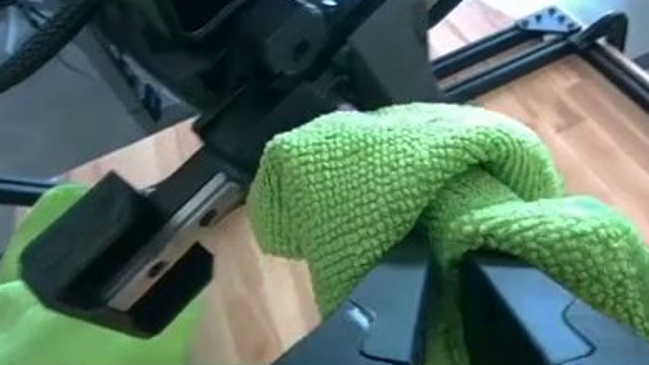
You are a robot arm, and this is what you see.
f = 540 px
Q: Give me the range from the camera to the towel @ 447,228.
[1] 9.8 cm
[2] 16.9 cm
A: [1]
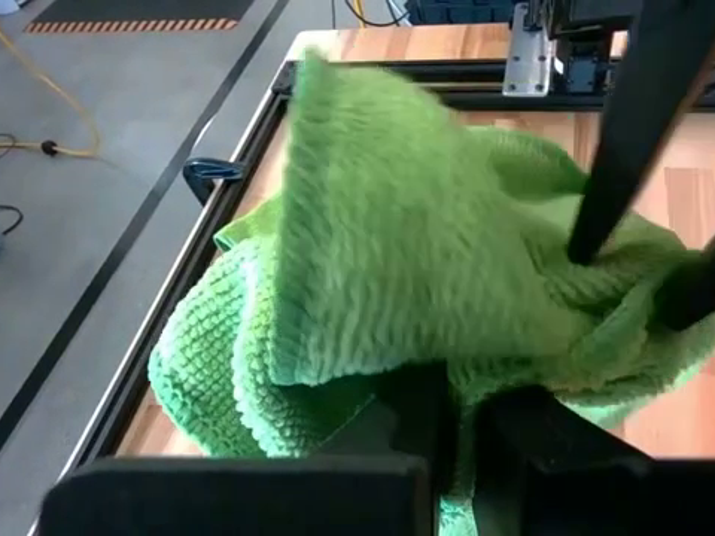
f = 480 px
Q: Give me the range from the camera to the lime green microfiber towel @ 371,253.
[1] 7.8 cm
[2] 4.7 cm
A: [1]
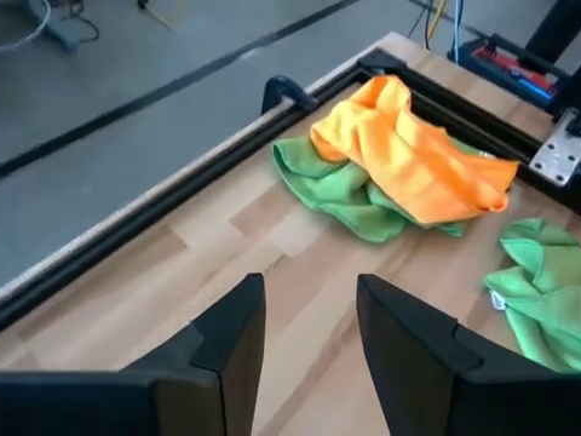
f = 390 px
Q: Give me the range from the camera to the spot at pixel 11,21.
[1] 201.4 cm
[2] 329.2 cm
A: [1]
